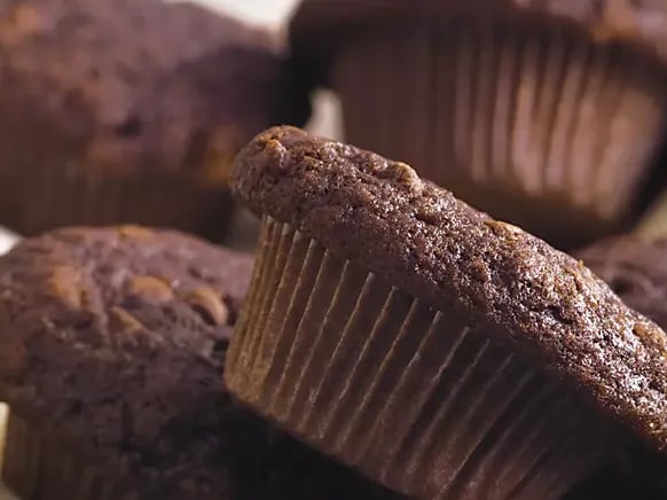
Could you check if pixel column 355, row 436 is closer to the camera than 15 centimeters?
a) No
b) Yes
a
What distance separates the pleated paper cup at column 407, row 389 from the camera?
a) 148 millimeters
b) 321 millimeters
b
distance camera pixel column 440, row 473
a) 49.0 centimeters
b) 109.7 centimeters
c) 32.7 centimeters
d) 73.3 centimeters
c
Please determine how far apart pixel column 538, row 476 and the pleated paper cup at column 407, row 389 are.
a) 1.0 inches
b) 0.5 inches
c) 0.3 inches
a
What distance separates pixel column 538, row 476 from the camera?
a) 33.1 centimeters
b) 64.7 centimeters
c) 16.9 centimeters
a
